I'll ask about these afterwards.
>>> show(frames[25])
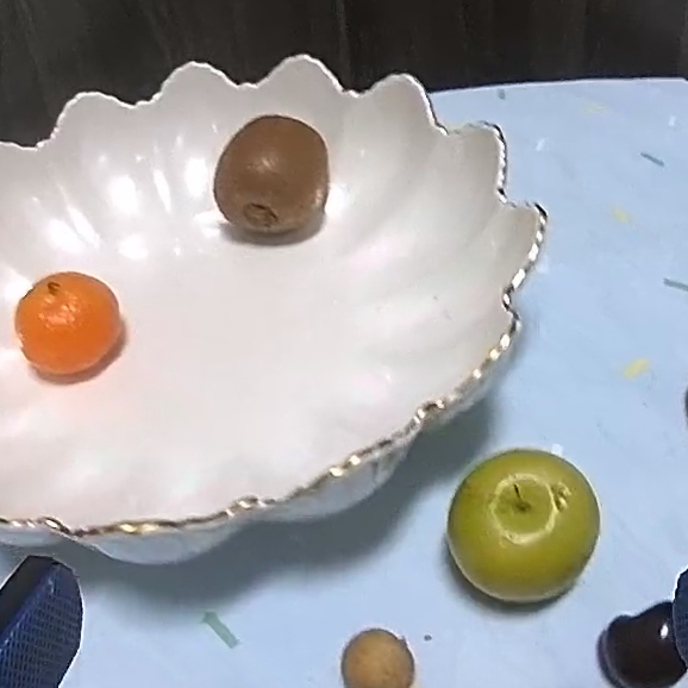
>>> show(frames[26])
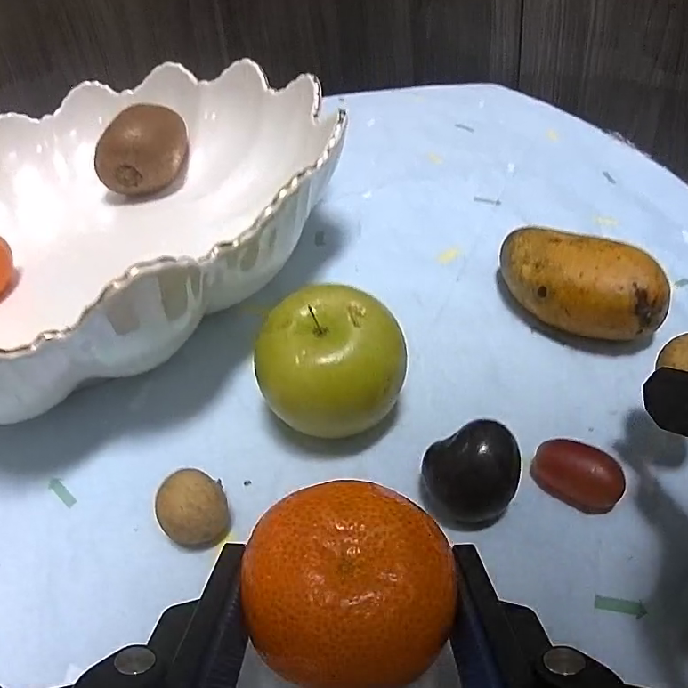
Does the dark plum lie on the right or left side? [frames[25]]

Right.

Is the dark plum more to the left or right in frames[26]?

Right.

